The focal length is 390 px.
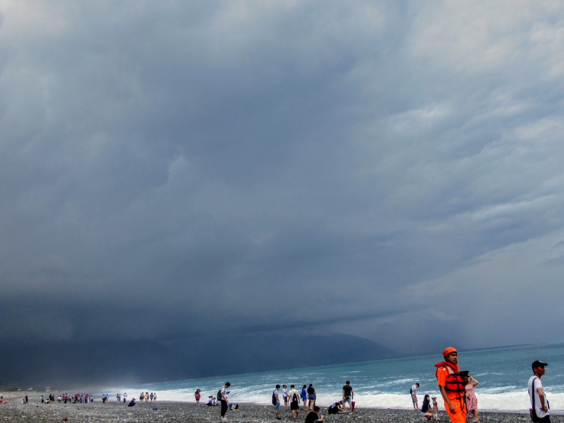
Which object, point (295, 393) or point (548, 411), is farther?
point (295, 393)

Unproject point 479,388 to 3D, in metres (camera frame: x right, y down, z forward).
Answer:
(28.51, 25.72, 52.20)

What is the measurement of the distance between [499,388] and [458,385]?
51.6m

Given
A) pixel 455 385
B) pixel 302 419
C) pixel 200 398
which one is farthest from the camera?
pixel 200 398

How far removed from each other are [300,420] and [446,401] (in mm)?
19655

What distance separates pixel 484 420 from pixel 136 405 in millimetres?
51863

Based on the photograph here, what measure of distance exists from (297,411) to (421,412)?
9.63m

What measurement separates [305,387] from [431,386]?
43335 mm

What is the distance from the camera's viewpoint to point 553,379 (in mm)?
52796

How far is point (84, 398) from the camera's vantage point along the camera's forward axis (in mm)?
79259

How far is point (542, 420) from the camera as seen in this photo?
1058cm

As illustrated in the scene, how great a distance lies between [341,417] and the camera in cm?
2799

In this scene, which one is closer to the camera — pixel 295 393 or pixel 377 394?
pixel 295 393

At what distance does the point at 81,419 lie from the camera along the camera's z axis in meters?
29.2

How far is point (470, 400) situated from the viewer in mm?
20112

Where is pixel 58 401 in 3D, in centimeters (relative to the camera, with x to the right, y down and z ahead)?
(-4094, 3567, 7408)

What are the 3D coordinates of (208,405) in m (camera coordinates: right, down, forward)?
(-8.86, 24.32, 47.85)

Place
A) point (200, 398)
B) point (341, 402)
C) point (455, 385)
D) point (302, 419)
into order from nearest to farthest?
point (455, 385)
point (302, 419)
point (341, 402)
point (200, 398)

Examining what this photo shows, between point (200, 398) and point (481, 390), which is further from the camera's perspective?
point (200, 398)

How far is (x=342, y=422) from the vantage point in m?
24.9

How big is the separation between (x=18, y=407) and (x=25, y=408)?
616cm

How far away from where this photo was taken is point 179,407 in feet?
158

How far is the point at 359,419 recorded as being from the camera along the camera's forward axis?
26.2 m
